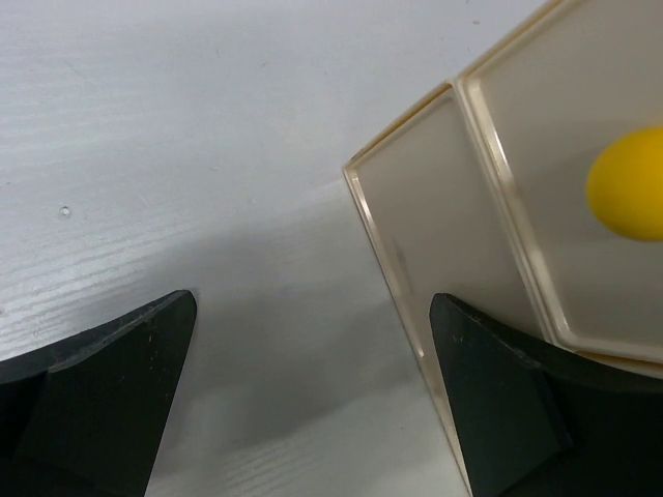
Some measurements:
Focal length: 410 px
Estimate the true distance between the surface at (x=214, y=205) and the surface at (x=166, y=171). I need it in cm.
2.1 cm

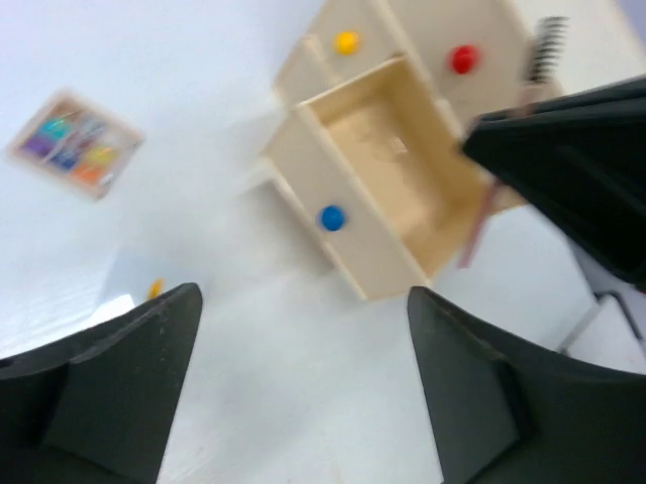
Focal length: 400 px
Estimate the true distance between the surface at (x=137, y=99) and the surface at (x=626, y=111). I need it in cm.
36.4 cm

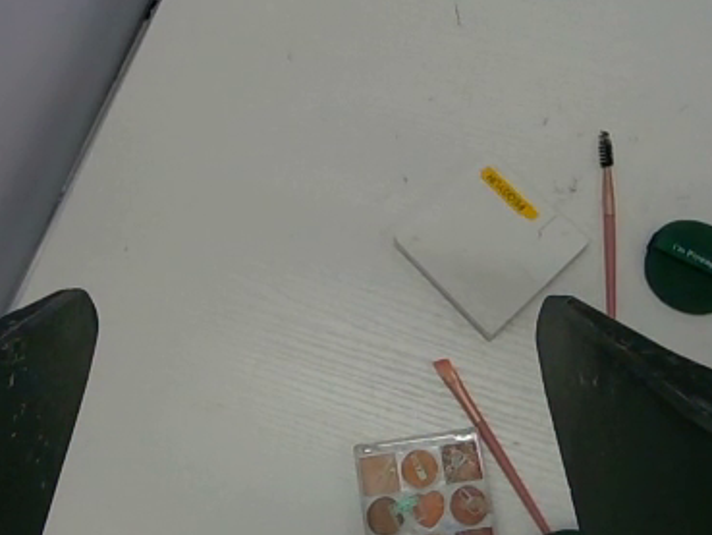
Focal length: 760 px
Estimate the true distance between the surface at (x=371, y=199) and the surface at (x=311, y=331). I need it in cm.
8.3 cm

